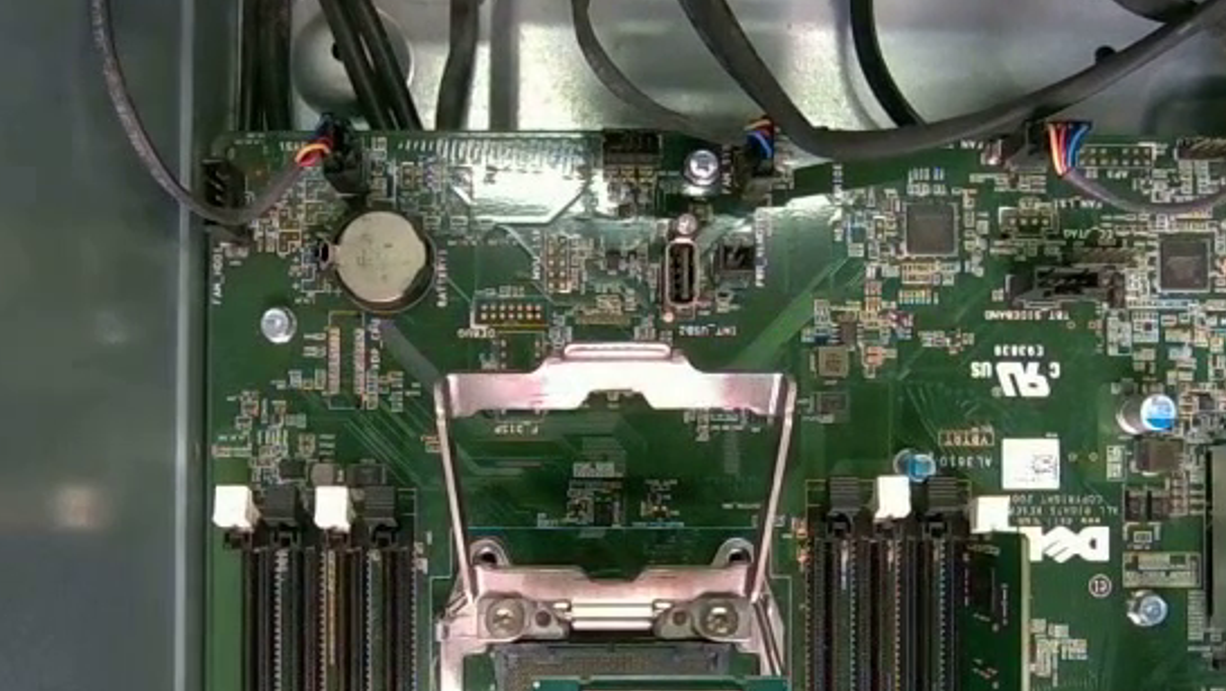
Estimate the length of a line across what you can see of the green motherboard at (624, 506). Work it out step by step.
Real size ≈ 22.0 cm
Opposite edges: (216, 494), (1212, 524)
Size in the image = √((1212 − 216)² + (524 − 494)²) = 996 px
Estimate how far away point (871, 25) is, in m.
0.205
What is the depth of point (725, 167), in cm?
20.2
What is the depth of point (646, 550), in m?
0.200
